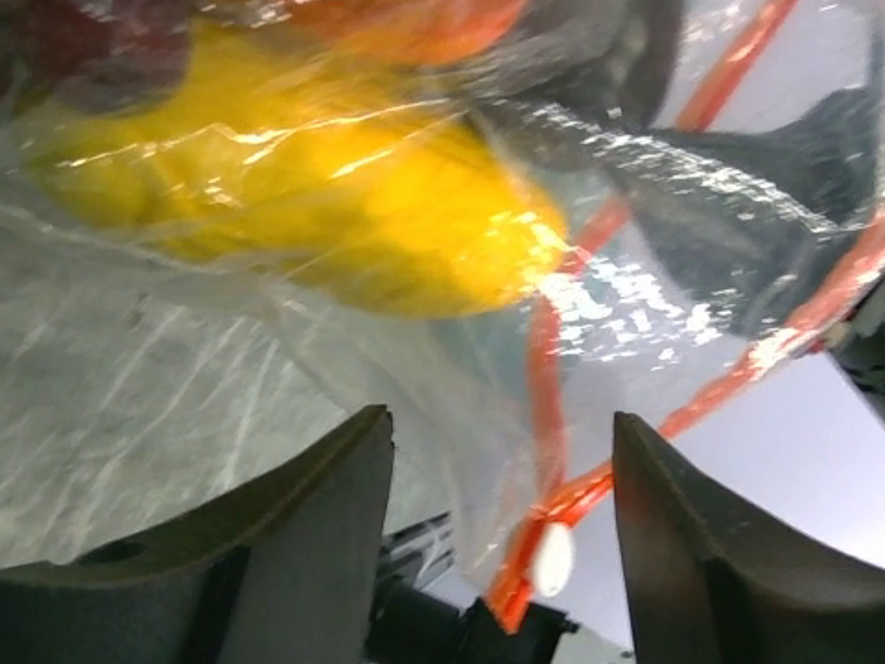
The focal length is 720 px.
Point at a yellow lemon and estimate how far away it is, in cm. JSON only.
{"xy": [288, 166], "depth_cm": 11.4}
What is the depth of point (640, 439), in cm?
12.3
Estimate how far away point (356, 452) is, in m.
0.114
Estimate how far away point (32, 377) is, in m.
0.176
